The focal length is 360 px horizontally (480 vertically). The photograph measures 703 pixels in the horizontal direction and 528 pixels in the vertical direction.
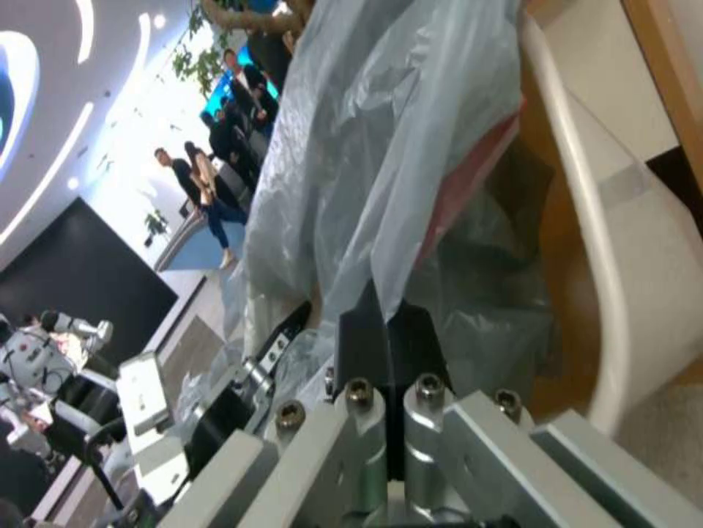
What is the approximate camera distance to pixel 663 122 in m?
0.33

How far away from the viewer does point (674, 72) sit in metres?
0.31

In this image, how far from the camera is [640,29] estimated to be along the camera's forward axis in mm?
293

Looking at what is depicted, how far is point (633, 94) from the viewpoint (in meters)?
0.32

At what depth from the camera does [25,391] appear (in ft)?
6.99

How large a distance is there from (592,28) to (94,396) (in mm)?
2716

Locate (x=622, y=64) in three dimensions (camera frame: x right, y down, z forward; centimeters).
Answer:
(23.9, -13.2, 31.0)

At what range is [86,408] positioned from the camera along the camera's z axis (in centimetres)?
215.8

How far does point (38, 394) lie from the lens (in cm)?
212.9

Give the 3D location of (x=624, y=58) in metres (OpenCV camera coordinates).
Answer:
(0.239, -0.135, 0.306)

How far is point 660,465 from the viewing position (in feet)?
1.43
